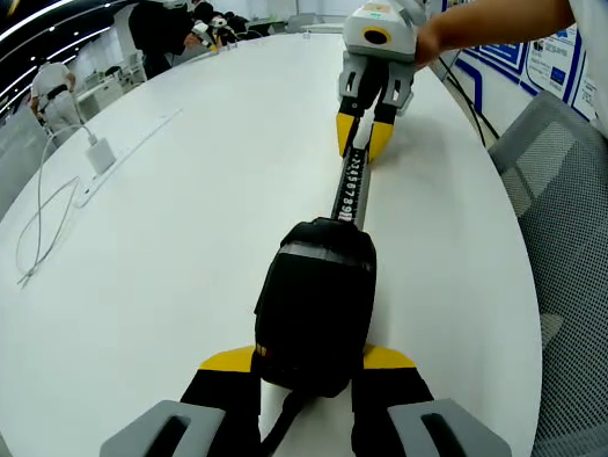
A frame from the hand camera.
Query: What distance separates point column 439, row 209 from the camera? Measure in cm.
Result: 21.8 centimetres
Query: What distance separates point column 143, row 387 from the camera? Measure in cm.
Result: 12.3 centimetres
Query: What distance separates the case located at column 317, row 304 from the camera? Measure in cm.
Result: 7.9 centimetres
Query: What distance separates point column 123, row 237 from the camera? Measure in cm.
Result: 21.5 centimetres
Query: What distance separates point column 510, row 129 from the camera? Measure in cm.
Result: 25.3 centimetres
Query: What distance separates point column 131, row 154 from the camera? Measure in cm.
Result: 33.2 centimetres
